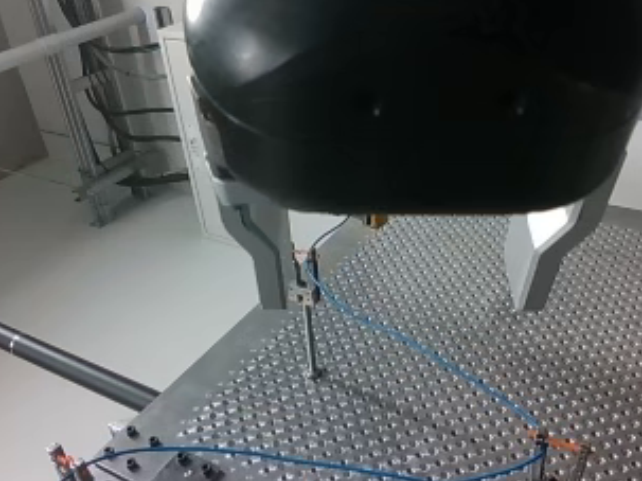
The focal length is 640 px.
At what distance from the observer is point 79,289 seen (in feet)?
7.02

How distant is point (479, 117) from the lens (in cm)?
8.2

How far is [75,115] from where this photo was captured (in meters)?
2.24

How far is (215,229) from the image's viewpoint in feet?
7.48

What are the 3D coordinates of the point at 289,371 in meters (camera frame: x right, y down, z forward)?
(-0.035, 0.147, 0.717)

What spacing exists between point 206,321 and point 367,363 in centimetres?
129.5

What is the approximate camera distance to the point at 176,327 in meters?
1.94

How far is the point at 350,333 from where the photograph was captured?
76.6 cm

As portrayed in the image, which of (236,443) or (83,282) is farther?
(83,282)

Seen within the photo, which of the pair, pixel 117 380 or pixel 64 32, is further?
pixel 64 32

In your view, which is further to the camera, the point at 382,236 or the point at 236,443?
the point at 382,236

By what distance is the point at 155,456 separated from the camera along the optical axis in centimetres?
63.0

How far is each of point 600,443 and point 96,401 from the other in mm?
1447

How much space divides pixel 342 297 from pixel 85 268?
1.64 m

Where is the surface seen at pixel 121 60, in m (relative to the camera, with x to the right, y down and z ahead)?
(-0.698, -0.632, 2.321)

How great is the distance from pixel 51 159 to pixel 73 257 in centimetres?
90.3

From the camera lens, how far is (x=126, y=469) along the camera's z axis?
2.031 feet
